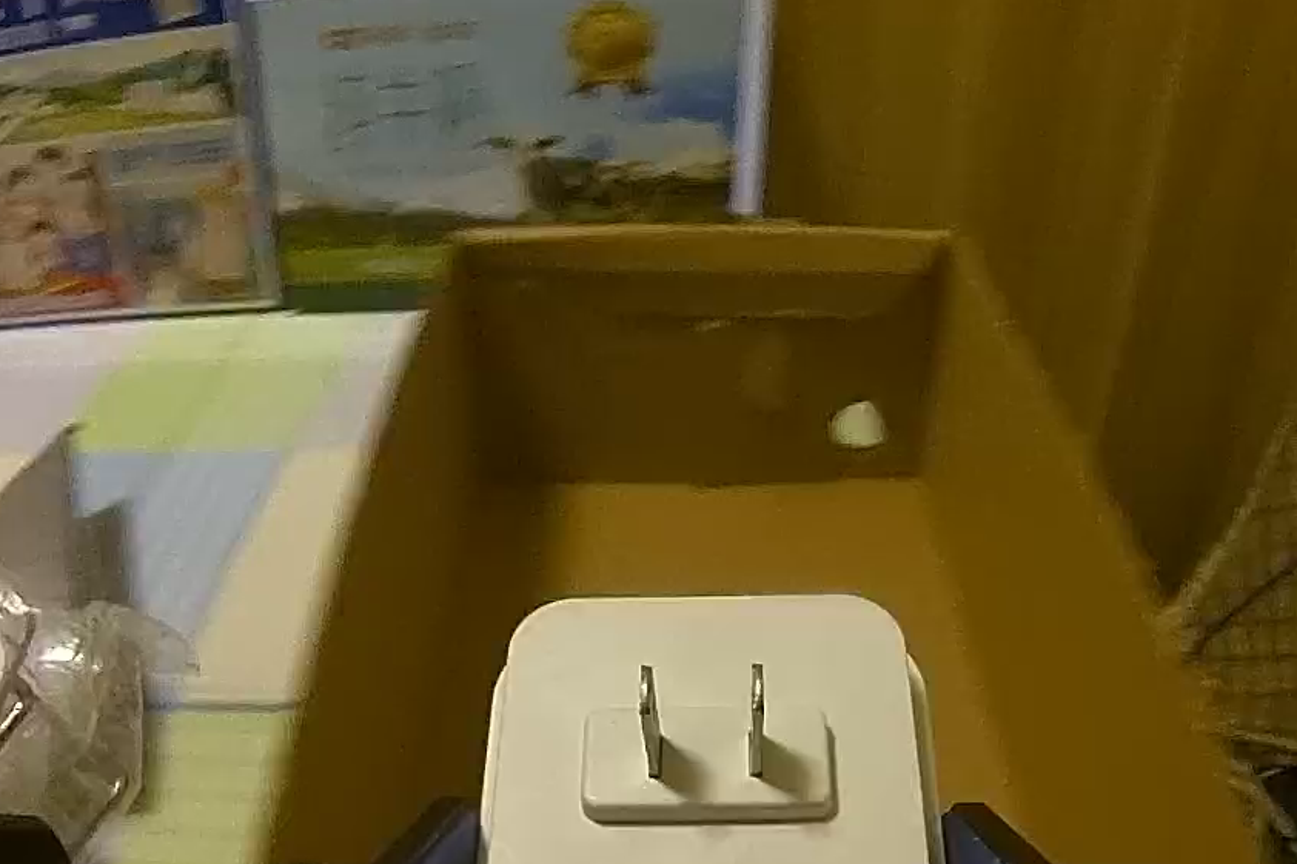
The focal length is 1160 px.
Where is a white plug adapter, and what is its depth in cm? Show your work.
Position in the image: (709, 778)
Edges: (482, 831), (937, 824)
Size in the image = sqrt((937 - 482)**2 + (831 - 824)**2) = 455 px
Physical size ~ 5.3 cm
Depth = focal length * physical size / size in the image = 1160 * 5.3 / 455 = 13.5 cm
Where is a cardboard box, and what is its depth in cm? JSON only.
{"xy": [83, 20], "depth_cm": 54.5}
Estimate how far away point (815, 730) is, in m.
0.135
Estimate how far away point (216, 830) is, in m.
0.381
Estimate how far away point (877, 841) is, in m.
0.127
